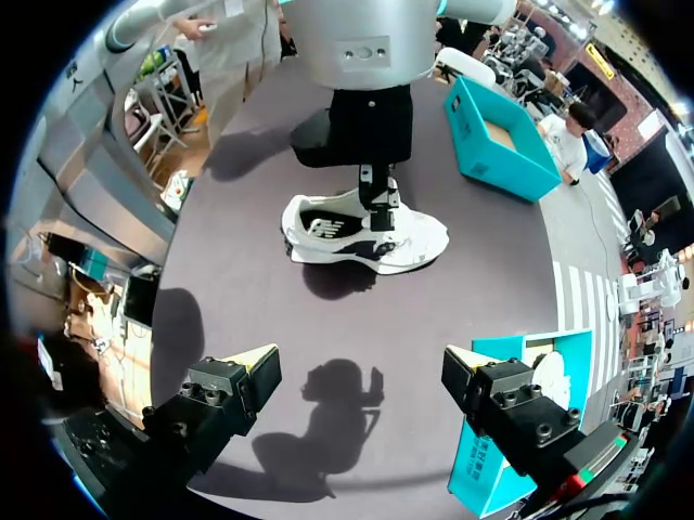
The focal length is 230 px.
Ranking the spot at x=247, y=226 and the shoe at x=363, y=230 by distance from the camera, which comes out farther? spot at x=247, y=226
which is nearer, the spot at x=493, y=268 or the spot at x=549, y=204 spot at x=493, y=268
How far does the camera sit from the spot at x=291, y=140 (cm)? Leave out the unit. 18.7
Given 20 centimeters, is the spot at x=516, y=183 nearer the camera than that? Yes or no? No.
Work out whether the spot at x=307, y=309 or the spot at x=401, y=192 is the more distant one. spot at x=401, y=192
